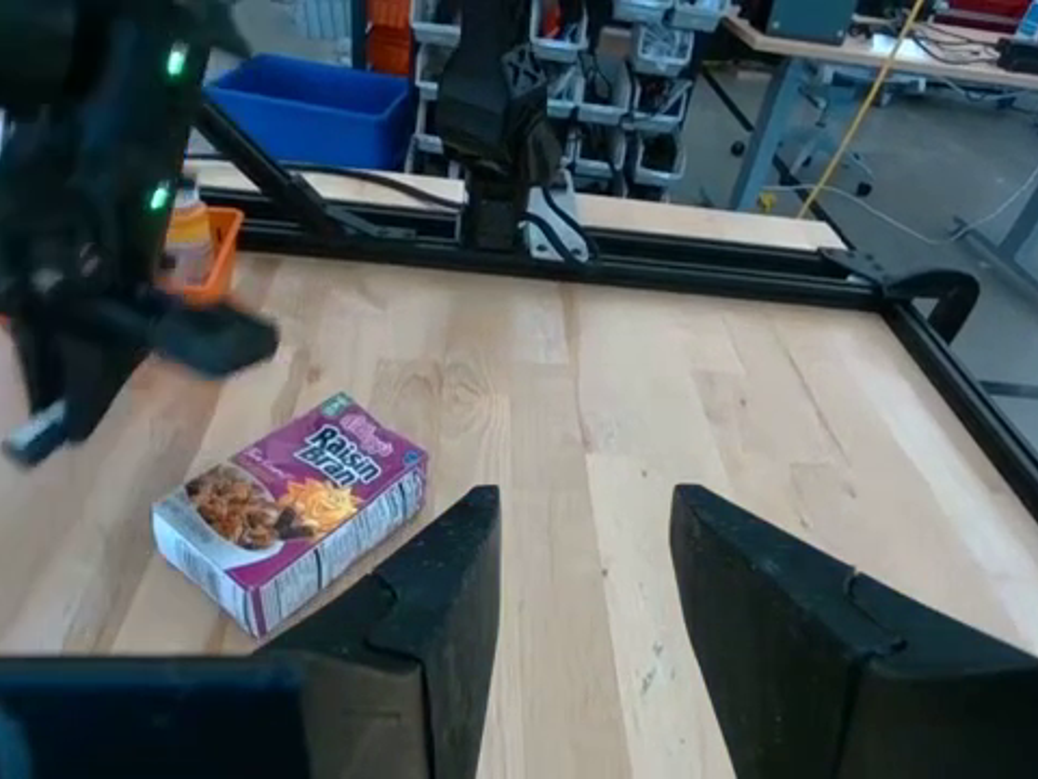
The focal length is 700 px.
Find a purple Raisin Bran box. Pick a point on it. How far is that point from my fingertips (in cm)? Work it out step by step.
Where the fingertips would meet: pixel (584, 512), depth ≈ 10.9 cm
Purple Raisin Bran box: pixel (269, 522), depth ≈ 32.6 cm
Ahead = object depth − fingertip depth = 32.6 − 10.9 = 21.7 cm
Right of the fingertips ≈ -12.6 cm
Down from the fingertips ≈ 4.2 cm
Total distance = √(ahead² + right² + down²) = √(21.7² + (-12.6)² + 4.2²) = 25.4 cm
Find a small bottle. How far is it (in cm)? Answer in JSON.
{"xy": [189, 252], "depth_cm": 47.8}
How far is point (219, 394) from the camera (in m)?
0.449
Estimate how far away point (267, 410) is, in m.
0.442
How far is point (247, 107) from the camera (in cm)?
191.4
